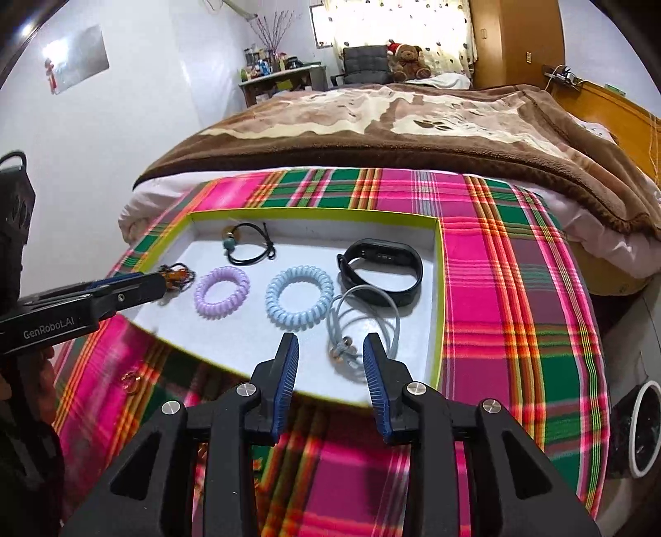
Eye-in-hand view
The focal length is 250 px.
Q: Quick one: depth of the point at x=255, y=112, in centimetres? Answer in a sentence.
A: The depth of the point at x=255, y=112 is 94.4 centimetres.
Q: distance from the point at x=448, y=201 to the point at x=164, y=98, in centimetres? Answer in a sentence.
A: A string stretched from the point at x=448, y=201 to the point at x=164, y=98 would measure 190.0 centimetres.
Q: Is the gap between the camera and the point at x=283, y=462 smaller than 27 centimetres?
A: yes
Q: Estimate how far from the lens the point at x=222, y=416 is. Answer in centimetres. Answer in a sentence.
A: The z-distance from the camera to the point at x=222, y=416 is 6.3 centimetres.
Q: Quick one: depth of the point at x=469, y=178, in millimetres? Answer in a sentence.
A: In camera coordinates, the point at x=469, y=178 has a depth of 282 millimetres.
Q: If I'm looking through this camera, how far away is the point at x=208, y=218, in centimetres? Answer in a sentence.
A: The estimated depth of the point at x=208, y=218 from the camera is 27.0 centimetres.
